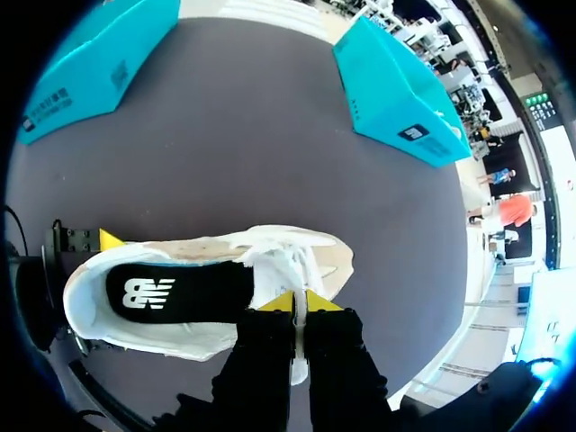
More than 0.4 meters between the camera and pixel (211, 367)? Write 1 for yes and 0 for no.
Answer: 0
More than 0.5 meters between the camera and pixel (307, 163)? Write 1 for yes and 0 for no.
Answer: 0
More than 0.07 meters between the camera and pixel (202, 338)? Write 1 for yes and 0 for no.
Answer: 1
